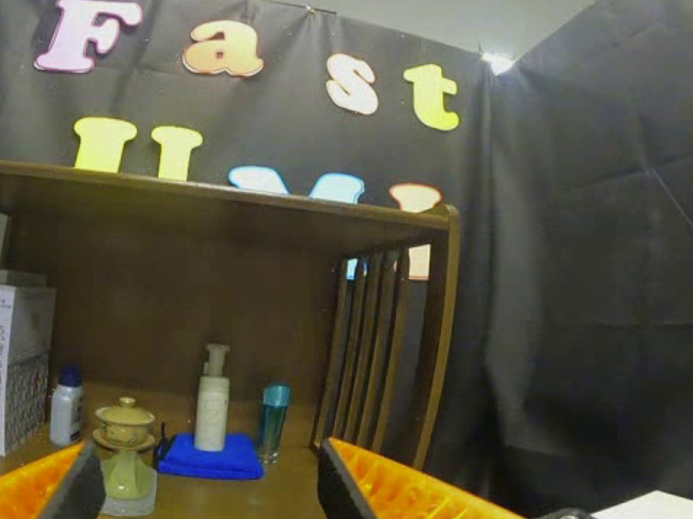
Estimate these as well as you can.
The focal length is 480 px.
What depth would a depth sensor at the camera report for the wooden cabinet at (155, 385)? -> 66.8 centimetres.
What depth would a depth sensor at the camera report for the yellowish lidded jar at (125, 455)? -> 43.1 centimetres.
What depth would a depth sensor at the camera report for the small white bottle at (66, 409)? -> 50.7 centimetres.
